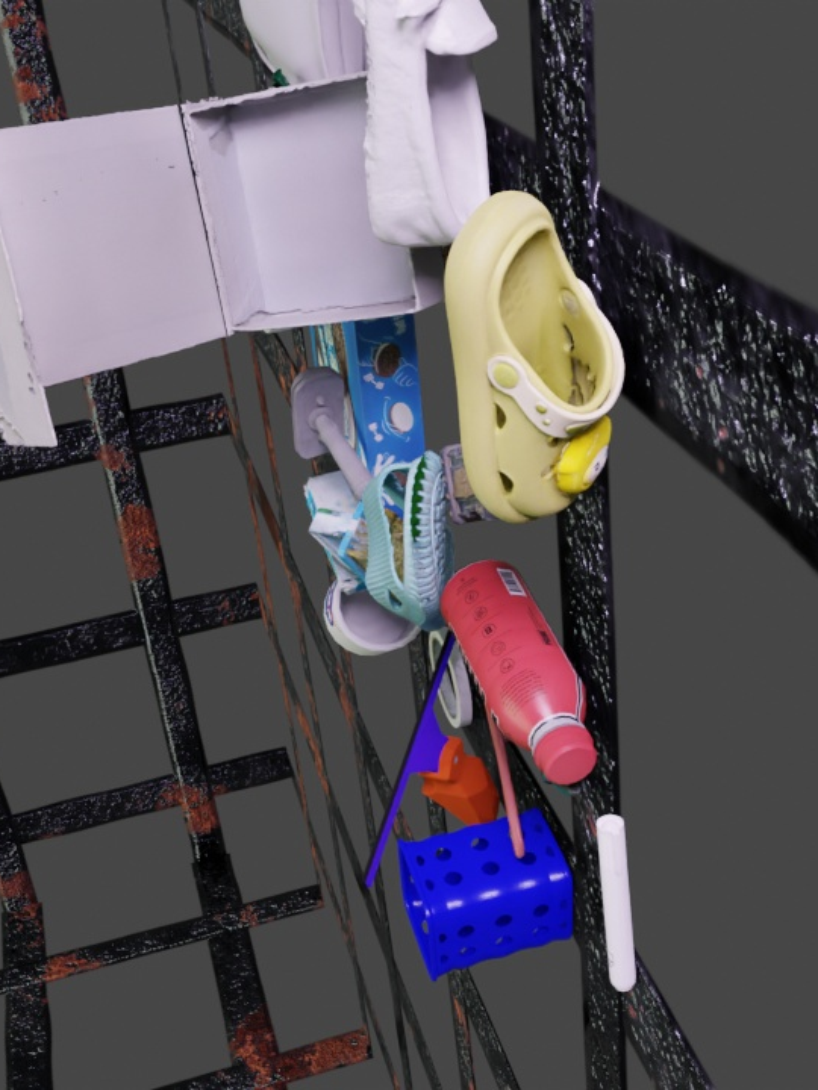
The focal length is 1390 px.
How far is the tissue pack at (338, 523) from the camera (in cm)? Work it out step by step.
Edges: (326, 472), (348, 590)
True size across the line of sight ≈ 11.2 cm
Size in the image = √((348 - 326)² + (590 - 472)²) = 120 px
Depth = focal length × true size / size in the image = 1390 × 11.2 / 120 = 129.7 cm
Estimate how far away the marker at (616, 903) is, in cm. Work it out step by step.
Edges: (608, 814), (624, 993)
True size across the line of sight ≈ 11.6 cm
Size in the image = √((624 - 608)² + (993 - 814)²) = 180 px
Depth = focal length × true size / size in the image = 1390 × 11.6 / 180 = 89.6 cm
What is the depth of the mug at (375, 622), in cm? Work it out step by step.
Edges: (327, 588), (407, 646)
True size across the line of sight ≈ 9.6 cm
Size in the image = √((407 - 327)² + (646 - 588)²) = 99 px
Depth = focal length × true size / size in the image = 1390 × 9.6 / 99 = 134.8 cm
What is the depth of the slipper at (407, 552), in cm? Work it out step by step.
Edges: (424, 451), (428, 630)
True size across the line of sight ≈ 13.6 cm
Size in the image = √((428 - 424)² + (630 - 451)²) = 179 px
Depth = focal length × true size / size in the image = 1390 × 13.6 / 179 = 105.6 cm
